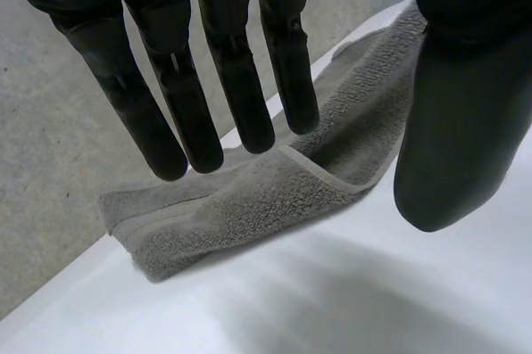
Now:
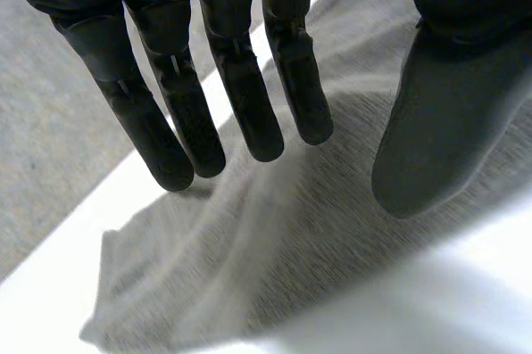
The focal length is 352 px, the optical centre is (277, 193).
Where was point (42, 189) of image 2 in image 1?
[72, 217]
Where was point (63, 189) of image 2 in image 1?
[92, 219]
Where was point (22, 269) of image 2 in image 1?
[42, 292]
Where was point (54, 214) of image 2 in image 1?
[80, 241]
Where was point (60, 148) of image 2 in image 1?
[94, 180]
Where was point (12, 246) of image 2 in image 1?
[37, 268]
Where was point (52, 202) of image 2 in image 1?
[79, 230]
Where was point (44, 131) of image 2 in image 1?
[82, 163]
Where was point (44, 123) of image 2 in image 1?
[84, 156]
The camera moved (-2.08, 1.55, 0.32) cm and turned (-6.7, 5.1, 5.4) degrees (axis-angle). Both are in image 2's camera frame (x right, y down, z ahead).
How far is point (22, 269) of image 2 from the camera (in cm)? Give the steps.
Match in image 1: (42, 292)
Lens distortion: small
Without the rotation = (42, 292) rotated by (6.7, -5.1, -5.4) degrees = (11, 277)
Disparity in x = 11 - 22 = -11 px
Pixels from centre = 11 - 277 = -266 px
Depth = (focal length * move right - pixels from centre * move ahead) / disparity = (352 * (-2.08) - (-266) * 0.32) / (-11) = (-732.16 - (-85.12)) / (-11) = -647.04 / (-11) = 58.8 cm
